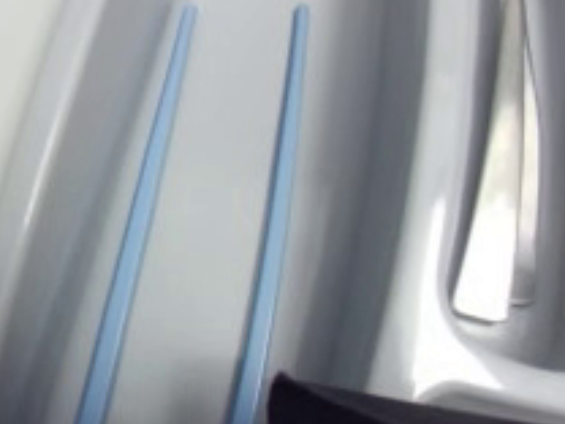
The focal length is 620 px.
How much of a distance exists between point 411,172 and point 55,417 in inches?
4.15

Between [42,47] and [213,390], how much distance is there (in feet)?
0.391

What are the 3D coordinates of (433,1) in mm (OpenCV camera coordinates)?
(37, -49, 138)

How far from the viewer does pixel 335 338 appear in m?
0.154

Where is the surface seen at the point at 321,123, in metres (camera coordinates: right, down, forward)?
(0.012, -0.026, 0.181)

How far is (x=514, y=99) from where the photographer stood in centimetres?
18.3

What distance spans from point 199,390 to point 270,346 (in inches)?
0.85

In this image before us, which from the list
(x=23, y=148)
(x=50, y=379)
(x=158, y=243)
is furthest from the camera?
(x=158, y=243)

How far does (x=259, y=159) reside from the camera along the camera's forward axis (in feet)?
0.578

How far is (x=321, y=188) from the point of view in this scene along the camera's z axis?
6.86 inches

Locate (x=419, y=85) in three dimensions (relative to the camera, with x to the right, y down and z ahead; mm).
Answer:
(32, -28, 135)

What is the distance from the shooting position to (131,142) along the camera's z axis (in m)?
0.167

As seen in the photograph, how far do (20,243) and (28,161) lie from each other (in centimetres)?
1.8

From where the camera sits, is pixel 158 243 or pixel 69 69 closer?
pixel 69 69

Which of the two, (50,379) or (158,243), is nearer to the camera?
(50,379)

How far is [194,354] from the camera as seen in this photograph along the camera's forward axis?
0.157 meters

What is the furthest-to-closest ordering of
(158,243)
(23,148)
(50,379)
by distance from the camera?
(158,243)
(50,379)
(23,148)

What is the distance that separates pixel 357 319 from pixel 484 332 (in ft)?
0.158

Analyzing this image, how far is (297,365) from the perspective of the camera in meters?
0.158

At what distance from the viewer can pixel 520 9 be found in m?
0.192

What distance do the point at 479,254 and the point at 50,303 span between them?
116 mm

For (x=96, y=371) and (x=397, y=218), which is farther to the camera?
(x=96, y=371)

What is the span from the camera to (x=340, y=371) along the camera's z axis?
140 mm
